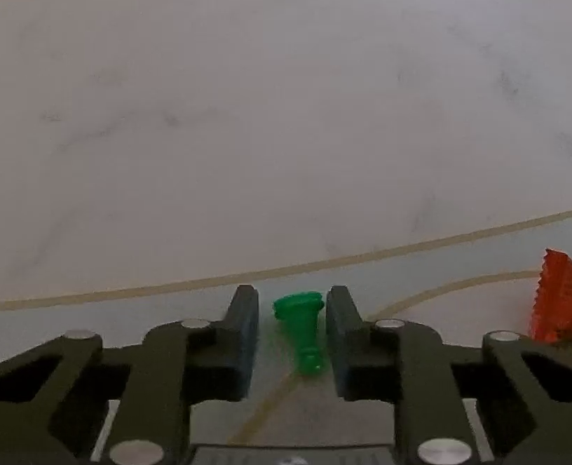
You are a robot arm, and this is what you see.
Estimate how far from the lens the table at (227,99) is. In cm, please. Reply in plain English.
Looks like 24.2 cm.

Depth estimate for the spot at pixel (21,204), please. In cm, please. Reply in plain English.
Around 19.4 cm.

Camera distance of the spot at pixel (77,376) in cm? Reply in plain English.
I'd say 8.3 cm.

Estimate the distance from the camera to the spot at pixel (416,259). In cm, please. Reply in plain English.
Close to 18.9 cm.

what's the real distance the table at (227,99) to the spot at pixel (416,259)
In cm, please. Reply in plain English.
approx 11.7 cm

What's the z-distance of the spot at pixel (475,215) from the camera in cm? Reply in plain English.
It's 20.5 cm away.

